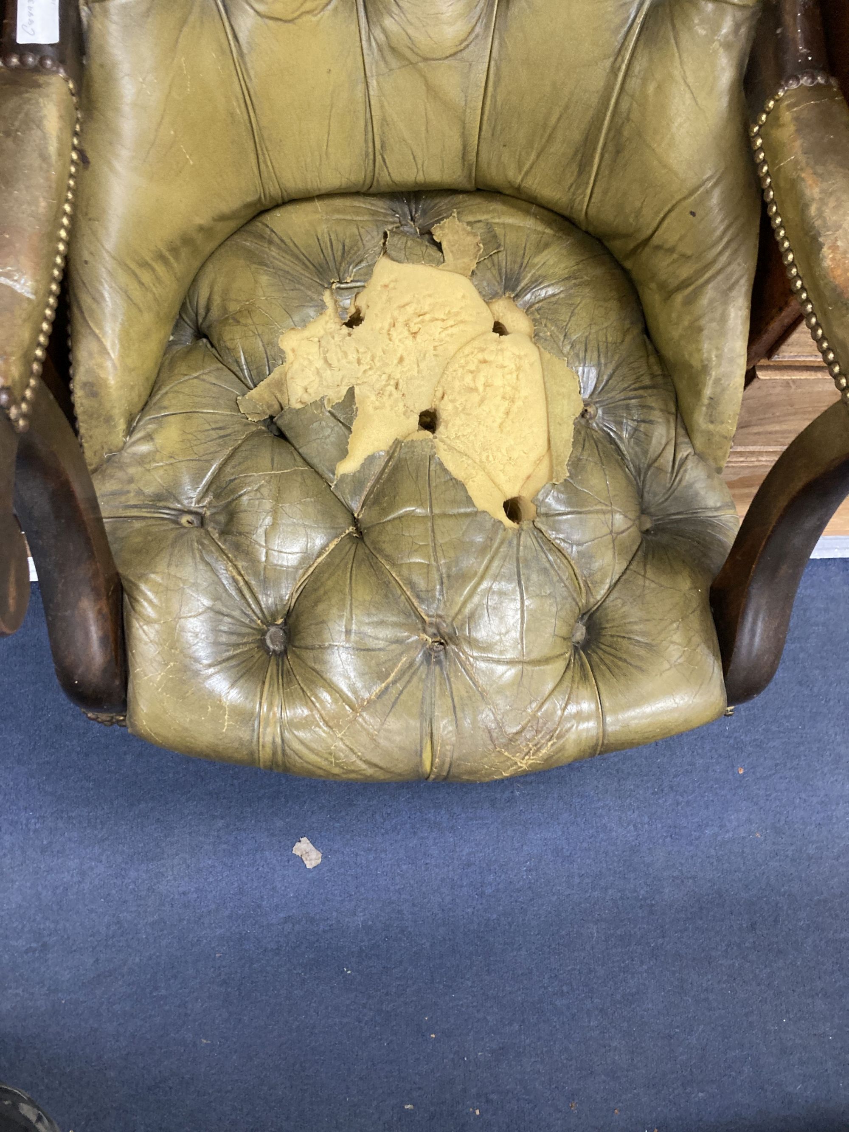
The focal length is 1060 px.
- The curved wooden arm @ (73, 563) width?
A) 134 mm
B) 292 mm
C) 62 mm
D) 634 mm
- C)
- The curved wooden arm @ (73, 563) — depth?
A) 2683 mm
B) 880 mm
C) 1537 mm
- B)
